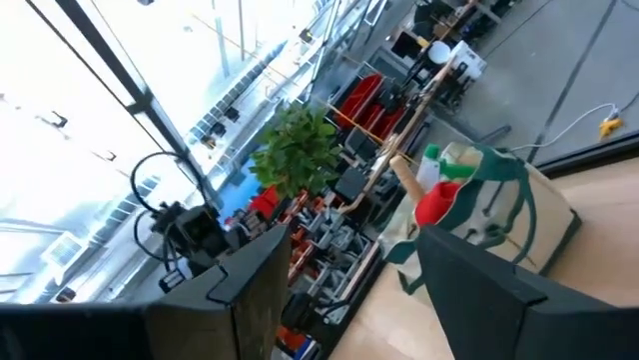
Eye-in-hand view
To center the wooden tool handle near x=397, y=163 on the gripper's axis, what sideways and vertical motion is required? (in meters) right: 0.084 m; down: 0.064 m
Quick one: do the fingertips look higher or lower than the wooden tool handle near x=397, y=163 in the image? lower
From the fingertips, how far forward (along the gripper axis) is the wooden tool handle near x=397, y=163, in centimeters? approx. 28.6 cm
